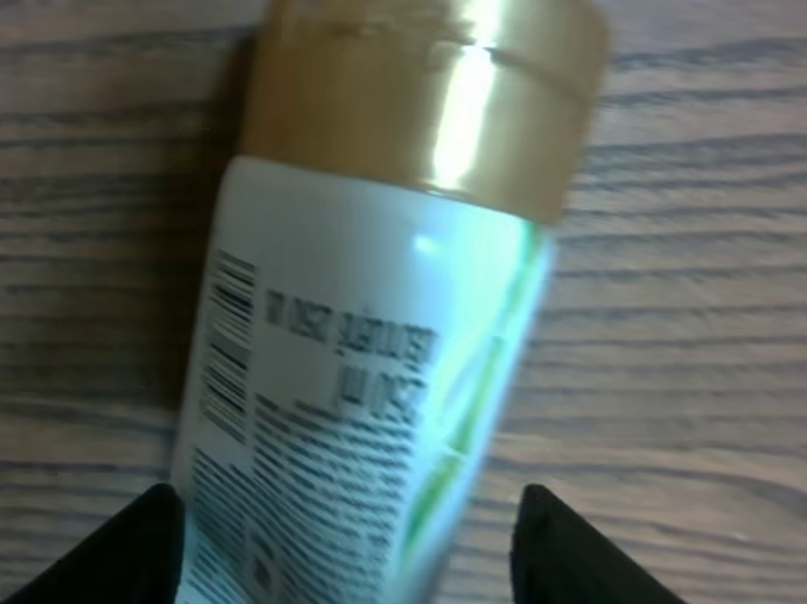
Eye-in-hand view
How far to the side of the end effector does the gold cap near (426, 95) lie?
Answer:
right: 1.1 centimetres
